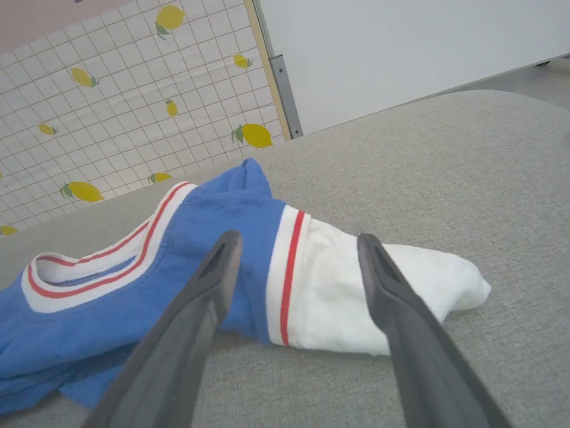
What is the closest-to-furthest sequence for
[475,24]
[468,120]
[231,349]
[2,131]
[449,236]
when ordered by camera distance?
1. [231,349]
2. [449,236]
3. [468,120]
4. [2,131]
5. [475,24]

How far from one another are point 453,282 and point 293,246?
0.294 feet

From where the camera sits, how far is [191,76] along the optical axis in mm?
746

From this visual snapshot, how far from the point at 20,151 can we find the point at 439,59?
4.346ft

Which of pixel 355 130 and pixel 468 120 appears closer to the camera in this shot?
pixel 468 120

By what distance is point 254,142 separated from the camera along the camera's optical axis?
86.4 centimetres

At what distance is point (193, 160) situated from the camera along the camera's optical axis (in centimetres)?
87.5

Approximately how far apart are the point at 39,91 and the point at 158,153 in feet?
1.036

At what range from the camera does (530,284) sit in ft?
0.547

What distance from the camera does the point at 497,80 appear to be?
1.145m

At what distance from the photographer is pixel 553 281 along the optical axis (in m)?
0.165

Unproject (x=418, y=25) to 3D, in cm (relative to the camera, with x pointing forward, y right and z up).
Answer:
(90.7, 42.2, 59.8)

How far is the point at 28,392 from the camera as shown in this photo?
17.9cm

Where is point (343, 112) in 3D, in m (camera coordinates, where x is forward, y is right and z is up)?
(1.039, 0.207, 0.363)

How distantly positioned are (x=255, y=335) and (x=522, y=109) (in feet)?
1.248

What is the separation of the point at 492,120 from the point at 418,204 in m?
0.177

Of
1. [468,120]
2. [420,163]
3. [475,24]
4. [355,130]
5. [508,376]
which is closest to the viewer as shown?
[508,376]

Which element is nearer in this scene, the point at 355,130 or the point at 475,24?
the point at 355,130

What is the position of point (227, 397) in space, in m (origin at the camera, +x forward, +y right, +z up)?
(0.162, -0.032, -0.102)

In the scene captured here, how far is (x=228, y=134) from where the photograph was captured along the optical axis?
2.770 feet

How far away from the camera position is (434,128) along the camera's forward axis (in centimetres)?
32.7
